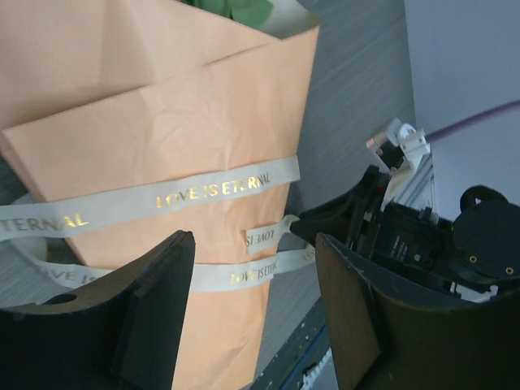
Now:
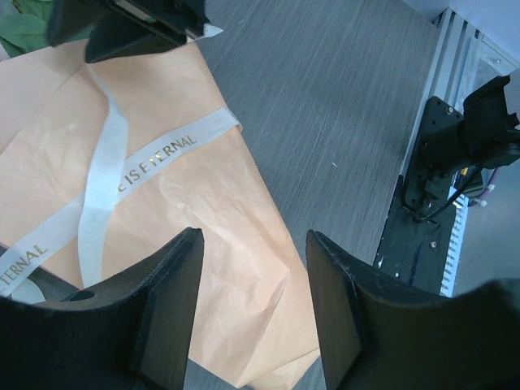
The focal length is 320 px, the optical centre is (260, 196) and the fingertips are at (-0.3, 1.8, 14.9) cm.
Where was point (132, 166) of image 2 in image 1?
[218, 181]
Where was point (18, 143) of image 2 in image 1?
[134, 98]
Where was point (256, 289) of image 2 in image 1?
[235, 330]
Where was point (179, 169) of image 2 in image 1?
[247, 202]
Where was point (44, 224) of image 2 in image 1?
[100, 195]
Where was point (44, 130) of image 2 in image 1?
[167, 99]
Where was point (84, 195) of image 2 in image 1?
[159, 187]
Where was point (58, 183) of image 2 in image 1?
[142, 160]
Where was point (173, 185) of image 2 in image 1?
[234, 215]
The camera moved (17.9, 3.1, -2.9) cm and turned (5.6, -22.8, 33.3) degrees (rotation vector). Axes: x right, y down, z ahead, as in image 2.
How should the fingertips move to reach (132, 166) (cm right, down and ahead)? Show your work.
Match in image 1: (218, 181)
Lens distortion: small
Corrected for the turn = (218, 181) rotated by (-5.6, 22.8, -33.3) degrees = (348, 200)
Shift in x = 348 - 132 = 216 px
Pixels from centre = 348 - 260 = 88 px
Depth = (focal length · move right - pixels from centre · move ahead) / shift = (320 · 17.9 - 88 · (-2.9)) / 216 = (5728 - (-255.2)) / 216 = 5983.2 / 216 = 27.7 cm
Right of the camera = (x - centre x) · depth / focal length = (132 - 260) · 27.7 / 320 = -11.1 cm
Down from the camera = (y - centre y) · depth / focal length = (166 - 196) · 27.7 / 320 = -2.6 cm
Offset = (right, down, depth) - fingertips = (-11.1, -2.6, 27.7) - (-0.3, 1.8, 14.9) = (-10.8, -4.4, 12.8) cm
If I closed now, would that point be between the fingertips? no
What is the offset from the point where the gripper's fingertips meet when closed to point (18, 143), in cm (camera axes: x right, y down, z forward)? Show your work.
Match in image 1: (134, 98)
Lens distortion: small
Corrected for the turn = (134, 98) rotated by (-5.6, 22.8, -33.3) degrees = (241, 179)
Shift in x = 241 - 18 = 223 px
Pixels from centre = 241 - 260 = -19 px
Depth = (focal length · move right - pixels from centre · move ahead) / shift = (320 · 17.9 - (-19) · (-2.9)) / 223 = (5728 - 55.1) / 223 = 5672.9 / 223 = 25.4 cm
Right of the camera ≈ -19.5 cm
Down from the camera ≈ -4.3 cm
Offset = (right, down, depth) - fingertips = (-19.5, -4.3, 25.4) - (-0.3, 1.8, 14.9) = (-19.2, -6.1, 10.5) cm
If I closed now, would that point be between the fingertips? no
